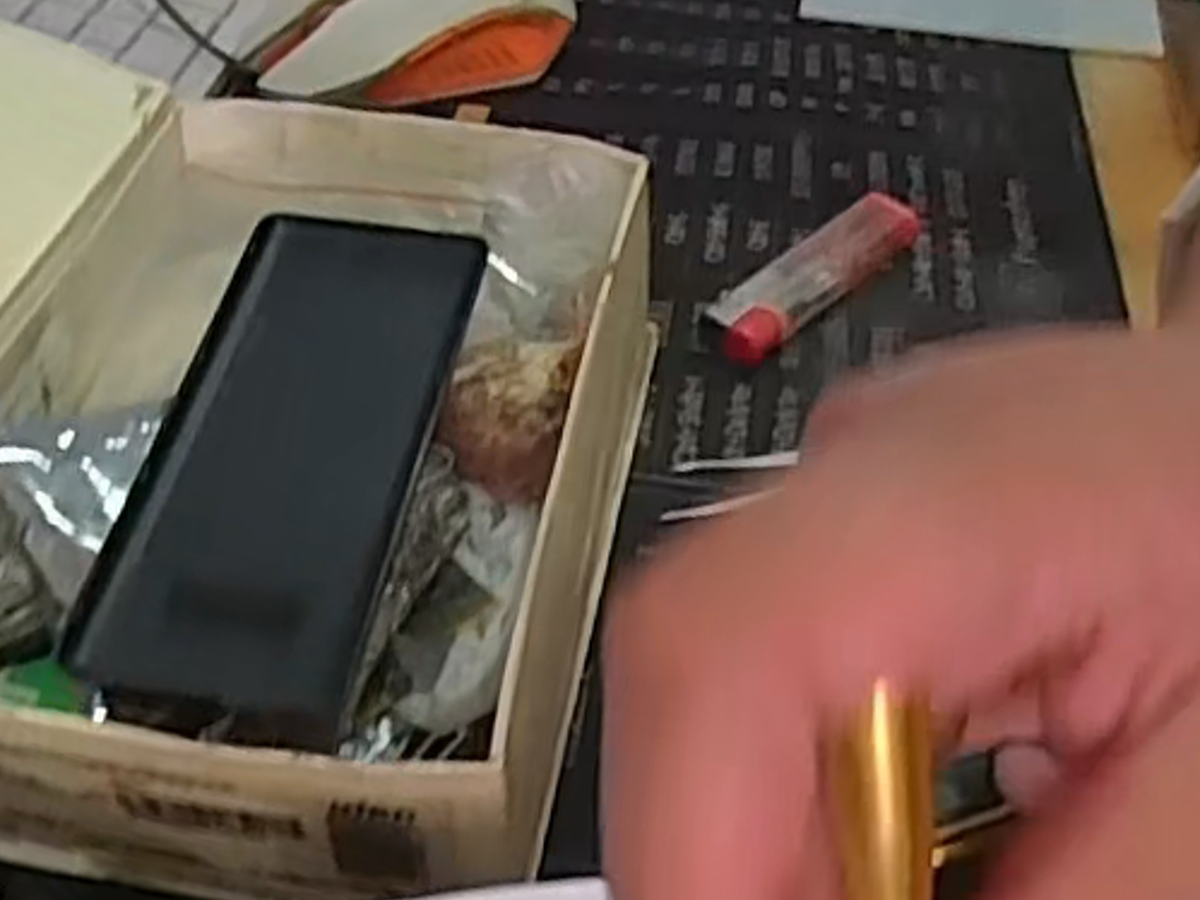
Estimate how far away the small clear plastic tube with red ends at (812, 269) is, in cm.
40.3
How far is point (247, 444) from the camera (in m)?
0.282
